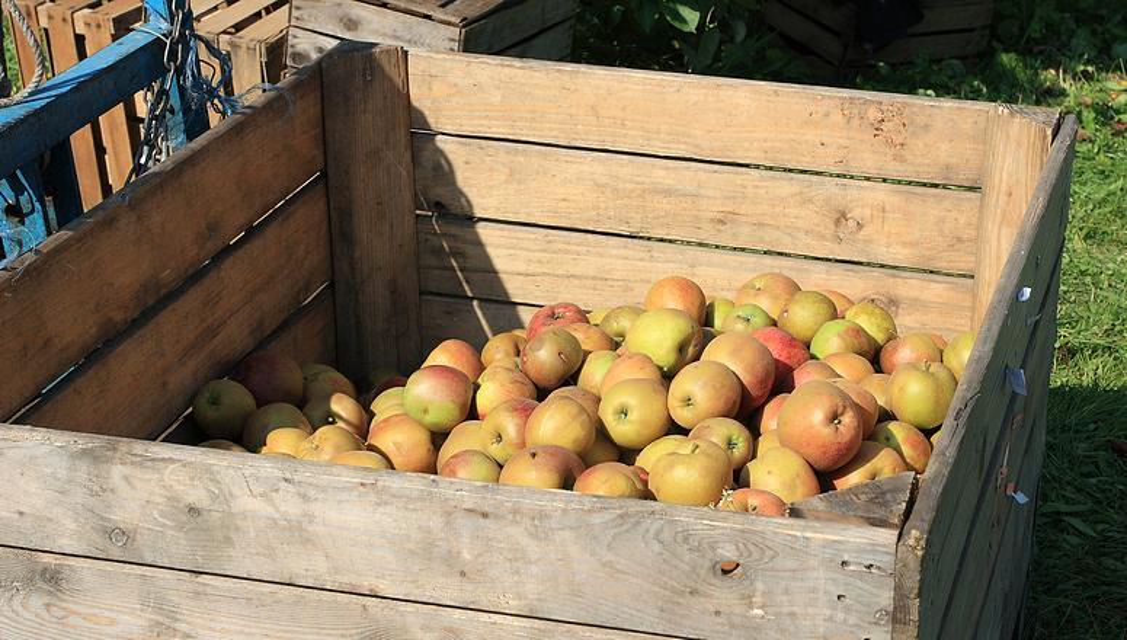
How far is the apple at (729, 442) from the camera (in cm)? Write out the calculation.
Opposite edges: (699, 423), (751, 459)
Real size ≈ 11.8 cm
Apparent size = √((751 - 699)² + (459 - 423)²) = 63 px
Focal length ≈ 1370 px
Distance = focal length · real size / apparent size = 1370 · 11.8 / 63 = 256.6 cm
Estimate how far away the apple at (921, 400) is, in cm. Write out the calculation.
Opposite edges: (886, 389), (955, 389)
Real size ≈ 13.5 cm
Apparent size = 955 - 886 = 69 px
Distance = focal length · real size / apparent size = 1370 · 13.5 / 69 = 268.0 cm
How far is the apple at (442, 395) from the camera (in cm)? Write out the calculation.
Opposite edges: (402, 399), (472, 399)
Real size ≈ 14.8 cm
Apparent size = 472 - 402 = 70 px
Distance = focal length · real size / apparent size = 1370 · 14.8 / 70 = 289.7 cm
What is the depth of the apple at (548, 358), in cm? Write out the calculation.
Opposite edges: (529, 379), (573, 334)
Real size ≈ 13.6 cm
Apparent size = √((573 - 529)² + (379 - 334)²) = 63 px
Distance = focal length · real size / apparent size = 1370 · 13.6 / 63 = 295.7 cm
